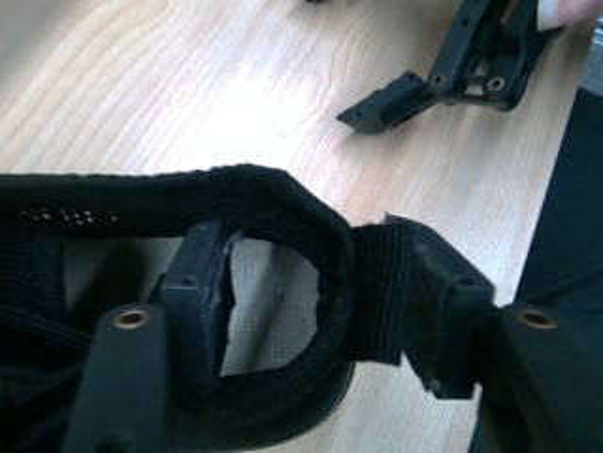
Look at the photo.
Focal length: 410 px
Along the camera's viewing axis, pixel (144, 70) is 8.2in out.
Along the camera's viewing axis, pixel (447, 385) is 3.2in out.
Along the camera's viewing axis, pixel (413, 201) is 8.1in out.
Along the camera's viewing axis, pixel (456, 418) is 7.0in out.
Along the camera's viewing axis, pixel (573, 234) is 11.1in out.
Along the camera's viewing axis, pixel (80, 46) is 8.2in out.
